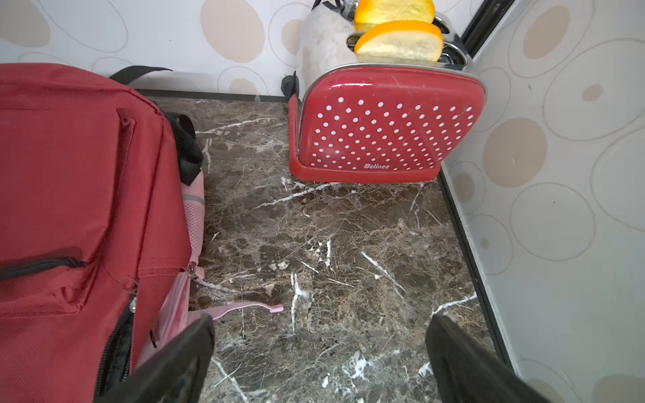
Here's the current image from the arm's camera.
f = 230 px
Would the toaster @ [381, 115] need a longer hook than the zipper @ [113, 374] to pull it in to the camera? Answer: yes
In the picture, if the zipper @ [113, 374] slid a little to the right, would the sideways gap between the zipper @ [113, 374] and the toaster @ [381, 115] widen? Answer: no
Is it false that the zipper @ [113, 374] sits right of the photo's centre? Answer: yes
